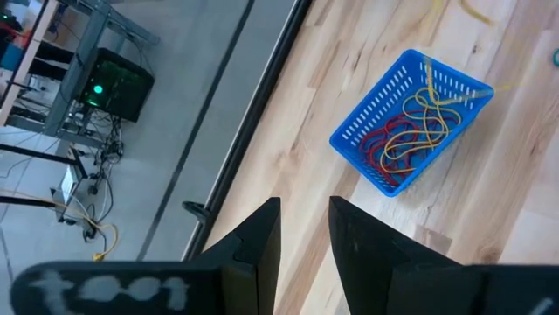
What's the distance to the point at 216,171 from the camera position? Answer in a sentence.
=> I'd estimate 1.85m.
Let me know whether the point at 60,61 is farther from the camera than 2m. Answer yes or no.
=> yes
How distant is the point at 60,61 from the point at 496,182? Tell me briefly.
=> Looks like 3.12m.
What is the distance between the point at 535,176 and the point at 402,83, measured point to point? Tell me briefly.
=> Around 0.18m, point to point.
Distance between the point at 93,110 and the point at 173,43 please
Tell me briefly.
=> Estimated: 0.98m.
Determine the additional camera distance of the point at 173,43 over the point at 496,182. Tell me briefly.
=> Roughly 2.31m farther from the camera.
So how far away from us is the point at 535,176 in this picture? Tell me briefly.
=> About 0.29m from the camera.
